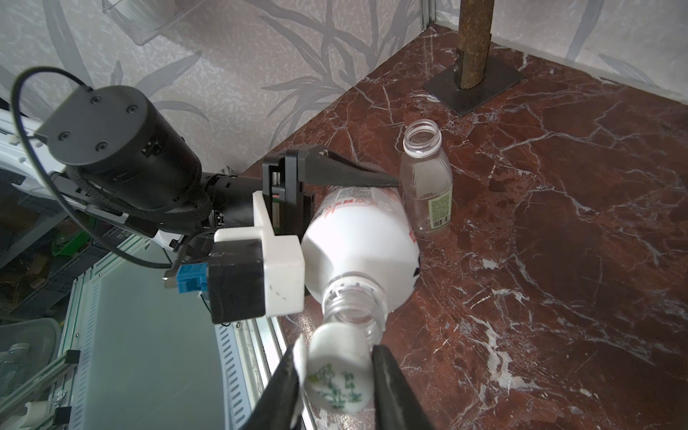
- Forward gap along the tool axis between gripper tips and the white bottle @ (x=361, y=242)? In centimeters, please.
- 4.9 cm.
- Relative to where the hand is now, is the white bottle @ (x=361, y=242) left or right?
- Right.
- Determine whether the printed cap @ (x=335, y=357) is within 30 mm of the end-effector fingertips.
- Yes.
